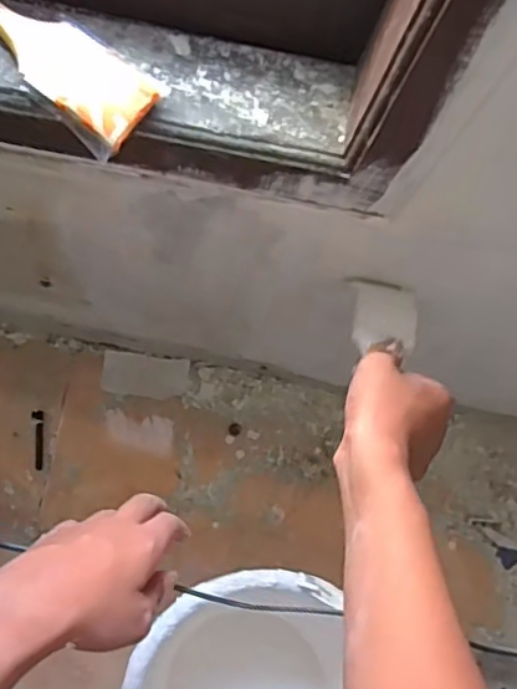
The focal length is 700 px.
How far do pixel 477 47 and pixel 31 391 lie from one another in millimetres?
697

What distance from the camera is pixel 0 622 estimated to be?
335mm

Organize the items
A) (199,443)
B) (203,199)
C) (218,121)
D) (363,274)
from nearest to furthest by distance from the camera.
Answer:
(218,121), (203,199), (363,274), (199,443)

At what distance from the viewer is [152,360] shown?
0.921 metres

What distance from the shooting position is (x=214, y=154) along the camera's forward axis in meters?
0.488

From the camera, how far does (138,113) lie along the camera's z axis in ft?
1.476

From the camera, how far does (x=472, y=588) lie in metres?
0.919

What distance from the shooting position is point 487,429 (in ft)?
3.199

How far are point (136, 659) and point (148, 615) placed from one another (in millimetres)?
281

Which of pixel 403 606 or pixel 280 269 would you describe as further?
pixel 280 269

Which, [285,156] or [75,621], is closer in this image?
[75,621]

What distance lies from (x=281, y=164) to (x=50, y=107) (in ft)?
0.512

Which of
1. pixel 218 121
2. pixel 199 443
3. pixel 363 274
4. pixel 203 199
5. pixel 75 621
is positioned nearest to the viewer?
pixel 75 621

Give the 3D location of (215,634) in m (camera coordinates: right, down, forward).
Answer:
(-0.052, 0.353, 0.821)

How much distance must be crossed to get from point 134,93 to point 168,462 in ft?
1.805

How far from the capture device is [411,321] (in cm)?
60.5

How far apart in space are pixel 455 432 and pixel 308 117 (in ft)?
1.951

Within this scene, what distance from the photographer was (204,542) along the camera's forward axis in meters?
0.876

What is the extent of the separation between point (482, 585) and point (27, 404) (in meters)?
0.635

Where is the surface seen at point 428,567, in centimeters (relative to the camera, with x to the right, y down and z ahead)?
(10.3, 13.9, 43.8)

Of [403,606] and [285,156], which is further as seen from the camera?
[285,156]

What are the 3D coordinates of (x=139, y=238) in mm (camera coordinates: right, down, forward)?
(-105, -92, 612)

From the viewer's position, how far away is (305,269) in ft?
2.030
